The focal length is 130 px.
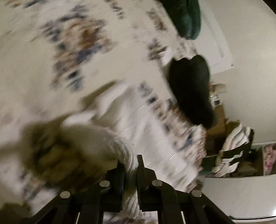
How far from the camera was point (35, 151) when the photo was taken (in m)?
0.17

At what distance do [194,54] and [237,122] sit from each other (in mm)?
1360

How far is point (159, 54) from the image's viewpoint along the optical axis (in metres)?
0.49

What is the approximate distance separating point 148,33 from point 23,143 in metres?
0.60

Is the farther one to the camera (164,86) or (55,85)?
(164,86)

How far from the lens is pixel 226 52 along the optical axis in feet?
4.29

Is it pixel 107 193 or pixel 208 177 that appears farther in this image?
pixel 208 177

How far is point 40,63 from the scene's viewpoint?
181mm

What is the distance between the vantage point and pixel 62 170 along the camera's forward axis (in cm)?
19.2

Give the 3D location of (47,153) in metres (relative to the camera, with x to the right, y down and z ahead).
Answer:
(-0.167, 0.074, 0.182)

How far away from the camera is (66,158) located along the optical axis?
20.3 centimetres

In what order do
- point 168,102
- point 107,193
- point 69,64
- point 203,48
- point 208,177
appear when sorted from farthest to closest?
point 208,177
point 203,48
point 168,102
point 69,64
point 107,193

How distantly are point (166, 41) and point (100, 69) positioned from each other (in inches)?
21.21

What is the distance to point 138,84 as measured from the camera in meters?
0.38

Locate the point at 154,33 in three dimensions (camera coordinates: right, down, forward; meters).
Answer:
(0.090, -0.402, 0.557)

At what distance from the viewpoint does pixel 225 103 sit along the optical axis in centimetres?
186.7

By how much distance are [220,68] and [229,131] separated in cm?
106.9
